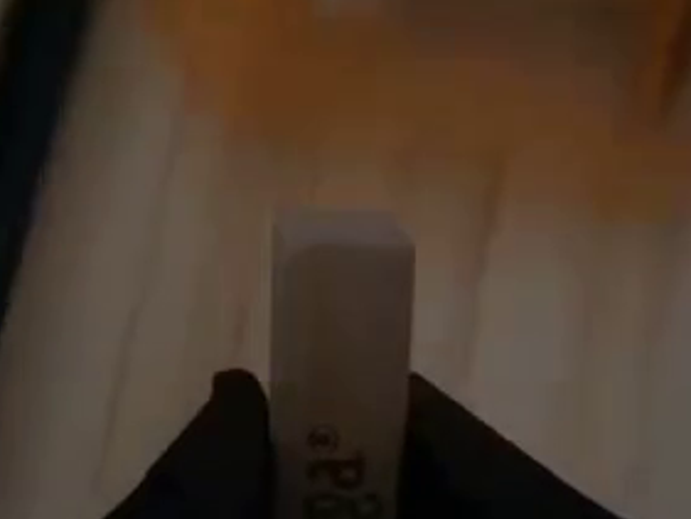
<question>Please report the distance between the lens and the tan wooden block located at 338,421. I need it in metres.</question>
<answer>0.083 metres or so.</answer>
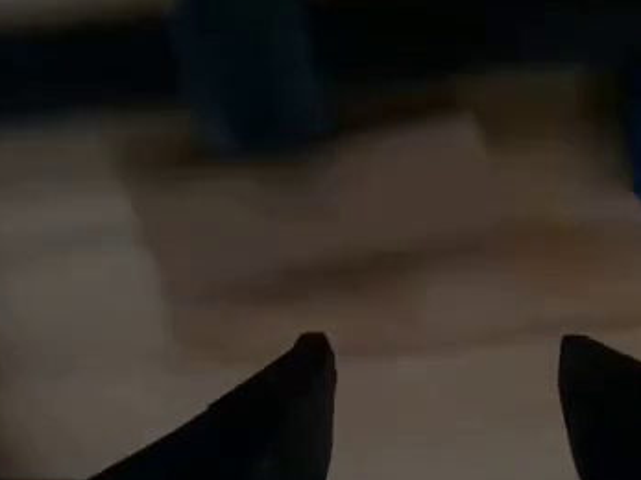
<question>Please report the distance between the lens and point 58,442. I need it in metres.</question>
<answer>0.165 metres or so.</answer>
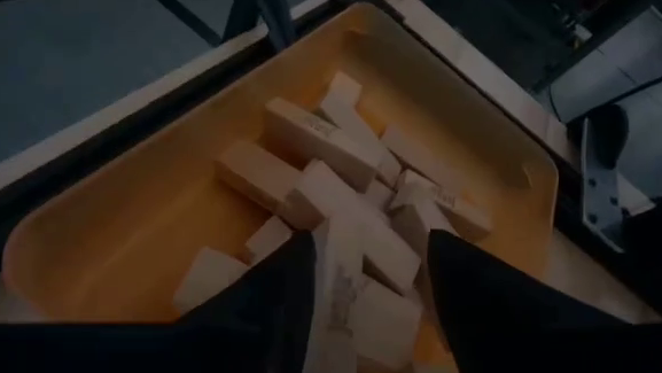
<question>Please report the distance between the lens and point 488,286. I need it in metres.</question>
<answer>0.071 metres or so.</answer>
